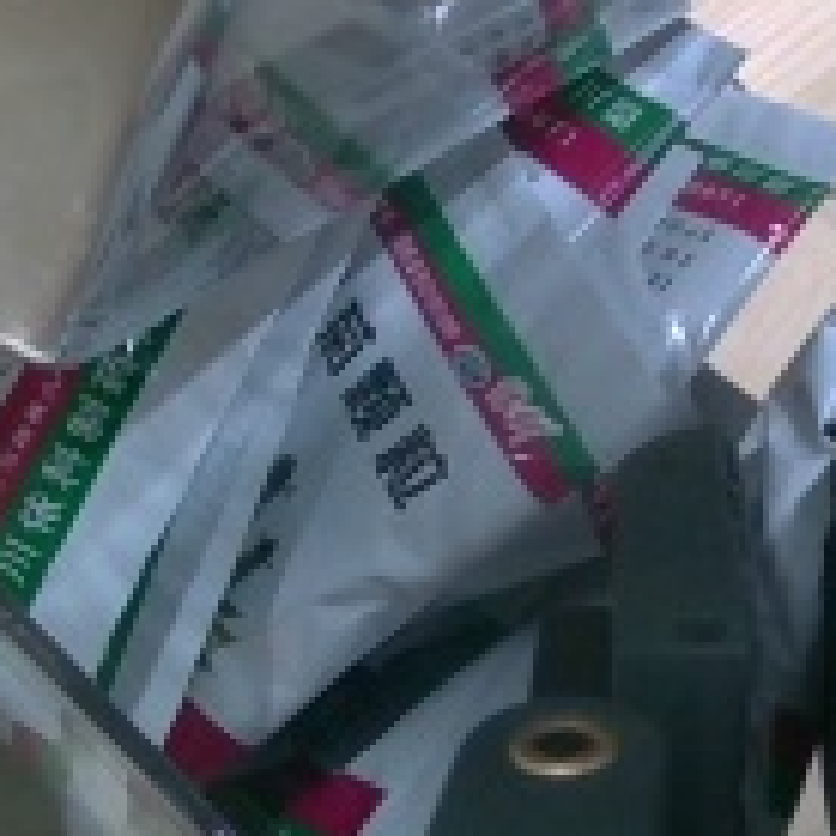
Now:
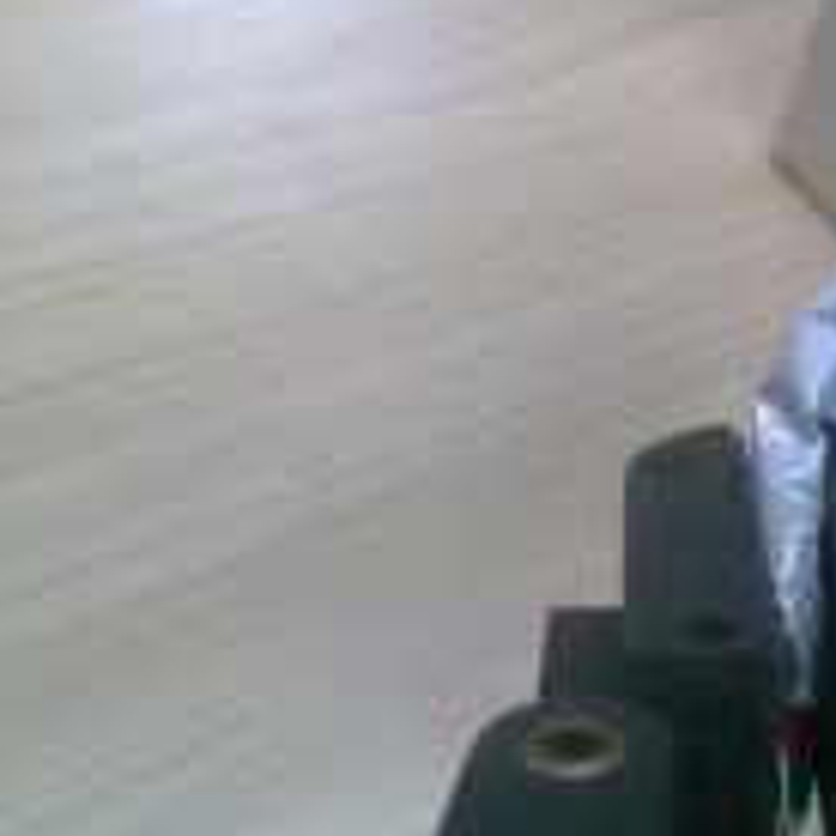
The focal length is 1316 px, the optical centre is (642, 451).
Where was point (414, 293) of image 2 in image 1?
out of view
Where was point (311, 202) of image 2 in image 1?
out of view
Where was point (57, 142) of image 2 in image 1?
out of view
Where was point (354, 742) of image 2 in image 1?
out of view
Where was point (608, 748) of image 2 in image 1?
on the gripper
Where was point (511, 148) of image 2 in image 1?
out of view
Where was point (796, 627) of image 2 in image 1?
moved
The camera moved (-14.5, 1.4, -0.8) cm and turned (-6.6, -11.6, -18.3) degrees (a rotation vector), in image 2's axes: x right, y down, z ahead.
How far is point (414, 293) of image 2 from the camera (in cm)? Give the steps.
In image 1: out of view, so can't triangulate
Depth by eye ~ 20.9 cm
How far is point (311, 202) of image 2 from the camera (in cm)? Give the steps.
In image 1: out of view, so can't triangulate
Depth by eye ~ 21.4 cm
